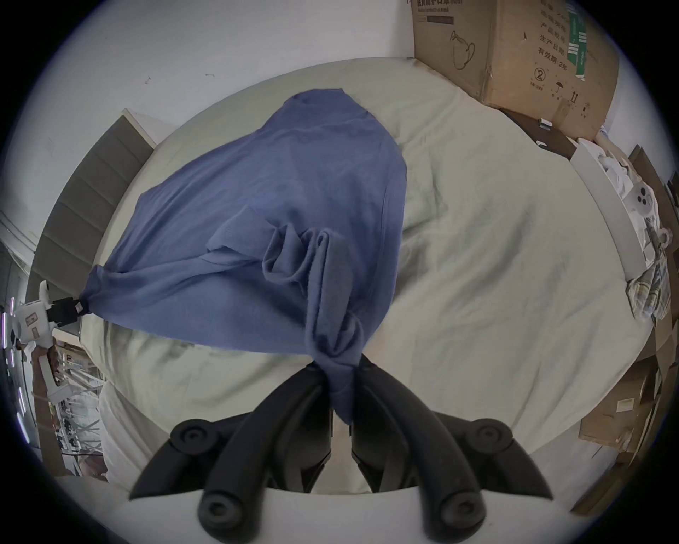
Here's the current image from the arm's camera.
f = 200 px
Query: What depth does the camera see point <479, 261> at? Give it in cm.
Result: 15.9 centimeters.
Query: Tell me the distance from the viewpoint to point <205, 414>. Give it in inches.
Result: 6.1 inches.
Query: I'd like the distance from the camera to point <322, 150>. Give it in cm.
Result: 25.0 centimeters.
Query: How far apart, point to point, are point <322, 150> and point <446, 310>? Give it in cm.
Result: 25.3 centimeters.
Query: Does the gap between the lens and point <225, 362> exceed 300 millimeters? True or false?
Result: False.
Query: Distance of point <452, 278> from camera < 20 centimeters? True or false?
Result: True.
